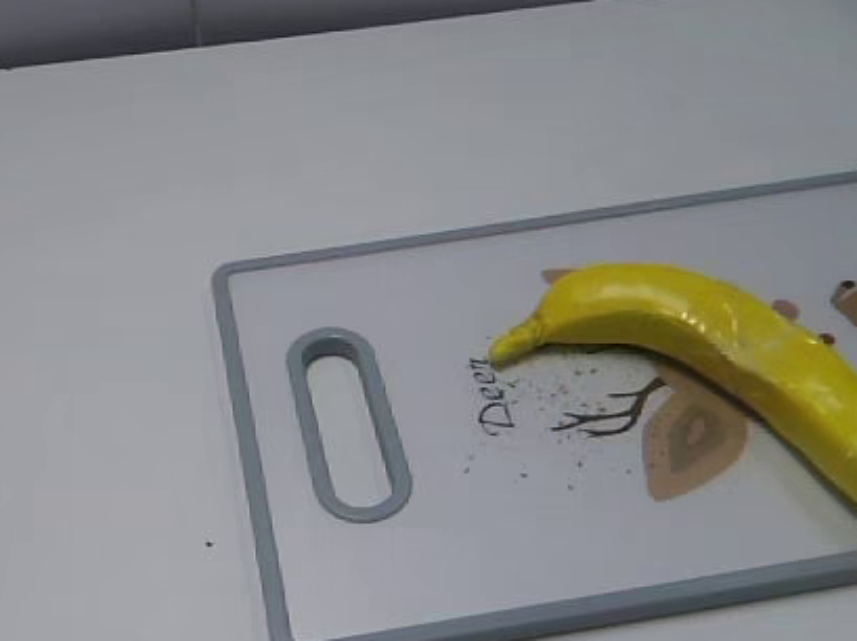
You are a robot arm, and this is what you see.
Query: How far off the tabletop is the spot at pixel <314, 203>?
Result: 0.0 centimeters.
